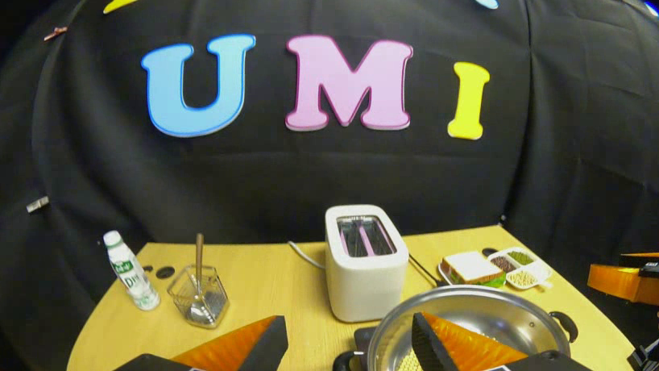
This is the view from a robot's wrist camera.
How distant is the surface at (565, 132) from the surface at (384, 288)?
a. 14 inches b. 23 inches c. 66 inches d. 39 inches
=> d
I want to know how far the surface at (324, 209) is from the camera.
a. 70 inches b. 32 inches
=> b
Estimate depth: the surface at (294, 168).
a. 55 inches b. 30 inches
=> b
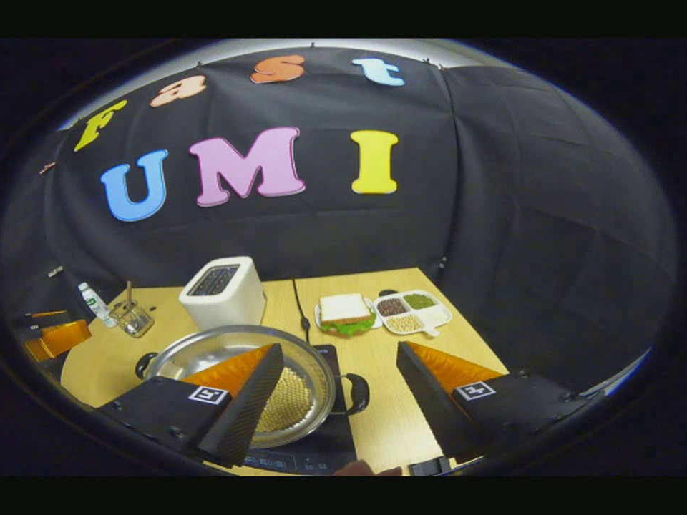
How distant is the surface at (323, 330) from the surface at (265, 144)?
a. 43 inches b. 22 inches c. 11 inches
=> b
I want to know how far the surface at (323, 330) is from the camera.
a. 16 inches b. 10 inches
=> a
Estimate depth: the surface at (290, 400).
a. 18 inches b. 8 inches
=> b
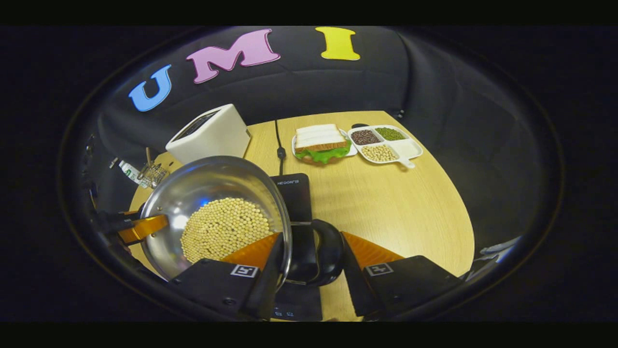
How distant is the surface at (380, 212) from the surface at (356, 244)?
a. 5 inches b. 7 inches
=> a
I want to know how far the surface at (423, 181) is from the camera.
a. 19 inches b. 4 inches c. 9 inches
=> c
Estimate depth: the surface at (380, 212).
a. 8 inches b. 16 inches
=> a
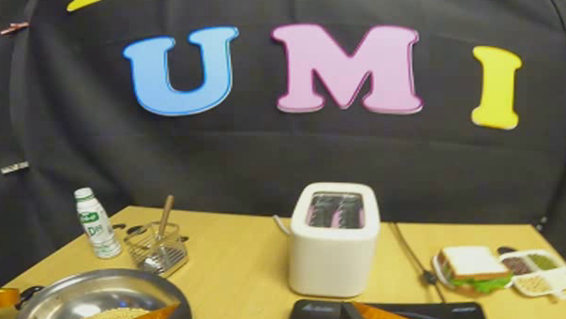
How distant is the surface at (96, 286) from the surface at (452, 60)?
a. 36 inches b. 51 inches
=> a
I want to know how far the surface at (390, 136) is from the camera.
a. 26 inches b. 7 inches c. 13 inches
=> a
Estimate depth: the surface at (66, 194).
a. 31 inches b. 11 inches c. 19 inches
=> a
